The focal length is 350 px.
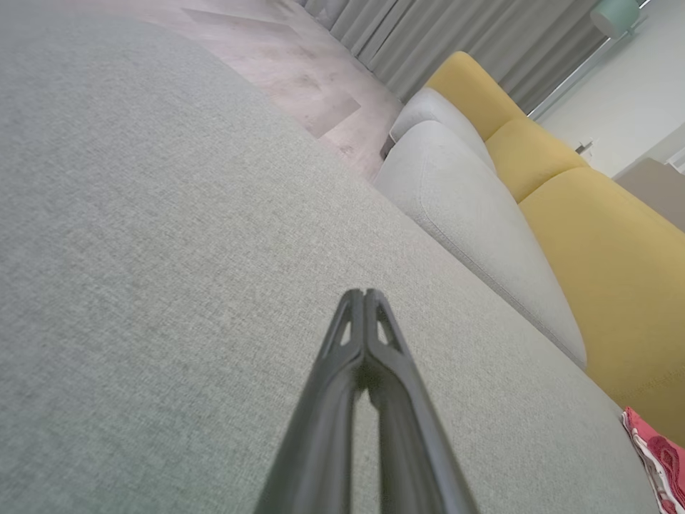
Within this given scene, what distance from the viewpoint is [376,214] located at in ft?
1.16

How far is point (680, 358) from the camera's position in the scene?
61.8 centimetres

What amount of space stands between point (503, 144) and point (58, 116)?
239.4 cm

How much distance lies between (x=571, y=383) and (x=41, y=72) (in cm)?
55.7

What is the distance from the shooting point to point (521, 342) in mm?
375

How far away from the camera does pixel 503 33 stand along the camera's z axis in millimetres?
2902

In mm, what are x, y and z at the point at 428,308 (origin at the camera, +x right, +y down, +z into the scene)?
(72, 43, 287)

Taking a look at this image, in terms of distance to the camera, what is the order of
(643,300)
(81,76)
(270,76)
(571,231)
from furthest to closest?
1. (270,76)
2. (571,231)
3. (643,300)
4. (81,76)

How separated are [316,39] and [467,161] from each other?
2.09 meters

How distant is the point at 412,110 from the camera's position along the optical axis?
1.77 meters

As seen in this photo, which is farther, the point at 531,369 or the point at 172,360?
the point at 531,369

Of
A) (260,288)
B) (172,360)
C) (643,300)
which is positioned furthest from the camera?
(643,300)

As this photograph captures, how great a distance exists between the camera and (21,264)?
13.5 centimetres

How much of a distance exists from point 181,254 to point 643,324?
0.93 metres

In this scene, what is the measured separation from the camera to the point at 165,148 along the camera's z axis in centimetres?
22.4

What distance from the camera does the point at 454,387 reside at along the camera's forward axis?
0.787 feet

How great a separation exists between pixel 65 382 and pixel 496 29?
12.057ft

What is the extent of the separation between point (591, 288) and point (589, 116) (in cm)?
189.4

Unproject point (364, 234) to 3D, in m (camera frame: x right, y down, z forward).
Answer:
(0.020, -0.020, 0.306)

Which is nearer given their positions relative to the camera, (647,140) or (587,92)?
(647,140)

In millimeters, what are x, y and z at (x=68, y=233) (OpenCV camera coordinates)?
(-118, -10, 153)

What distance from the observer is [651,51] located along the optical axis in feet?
6.78

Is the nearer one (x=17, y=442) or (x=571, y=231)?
(x=17, y=442)
